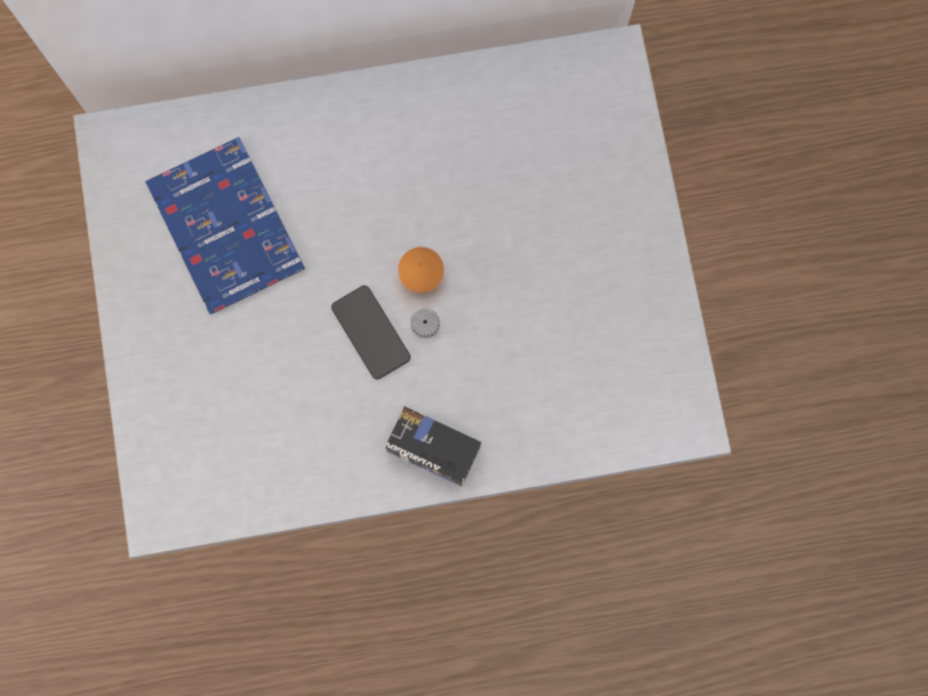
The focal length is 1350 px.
The distance separating the book at (224, 225) and the gear at (424, 328) is roughly 0.37m.
The photo places the box at (433, 446) at a depth of 2.05m.
Between the spot at (882, 427) and the phone at (370, 332), the lens is nearest to the phone at (370, 332).
Straight-line distance, the spot at (564, 204) to the box at (433, 446): 0.46m.
The gear at (424, 328) has a depth from the camera of 2.13m.
Seen from the camera, the book at (224, 225) lies at a depth of 2.17m.
